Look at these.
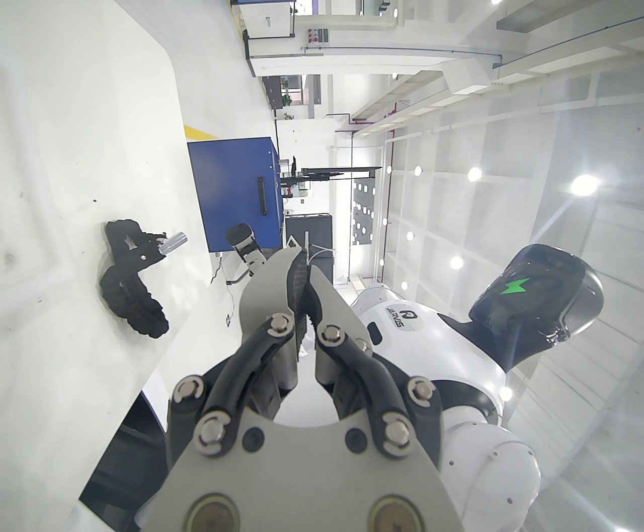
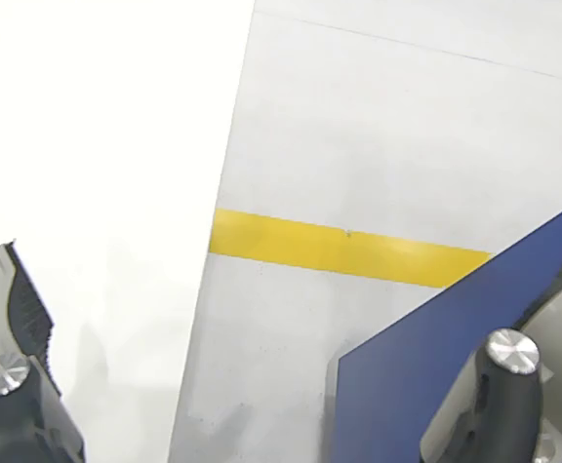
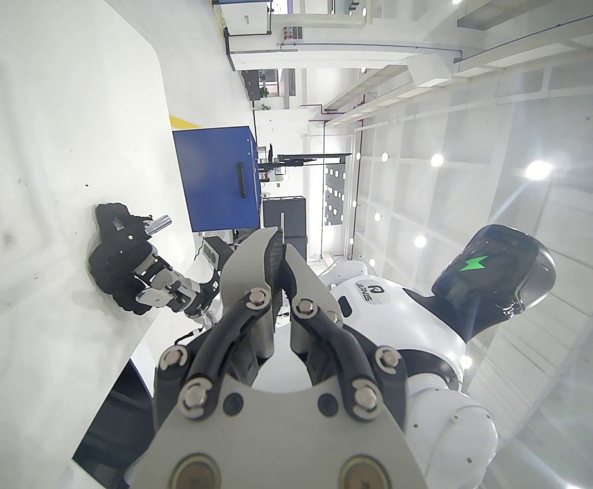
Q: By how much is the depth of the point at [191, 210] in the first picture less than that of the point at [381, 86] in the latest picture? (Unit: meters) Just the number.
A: 4.88
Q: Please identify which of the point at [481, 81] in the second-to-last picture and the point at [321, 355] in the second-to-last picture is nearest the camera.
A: point at [321, 355] in the second-to-last picture
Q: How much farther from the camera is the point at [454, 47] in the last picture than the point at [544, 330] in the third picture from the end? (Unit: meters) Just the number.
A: 3.30
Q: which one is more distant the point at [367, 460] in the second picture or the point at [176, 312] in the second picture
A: point at [367, 460] in the second picture
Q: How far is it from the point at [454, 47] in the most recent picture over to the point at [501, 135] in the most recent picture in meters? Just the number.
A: 2.00
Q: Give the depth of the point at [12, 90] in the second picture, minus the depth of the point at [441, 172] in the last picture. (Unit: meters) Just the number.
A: -4.12
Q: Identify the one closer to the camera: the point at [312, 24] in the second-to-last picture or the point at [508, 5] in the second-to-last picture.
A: point at [312, 24] in the second-to-last picture
